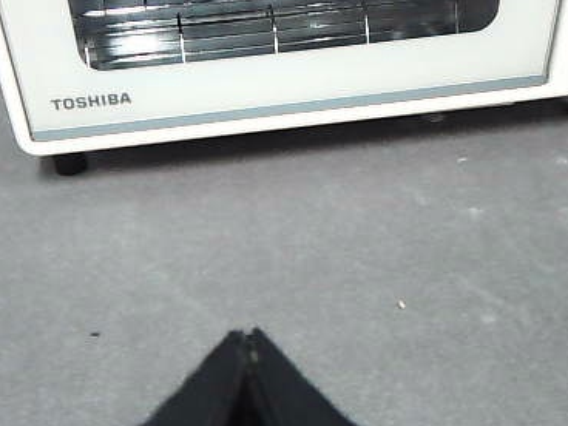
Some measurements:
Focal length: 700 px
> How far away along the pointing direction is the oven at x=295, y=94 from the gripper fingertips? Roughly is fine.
11 in
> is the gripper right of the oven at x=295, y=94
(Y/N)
N
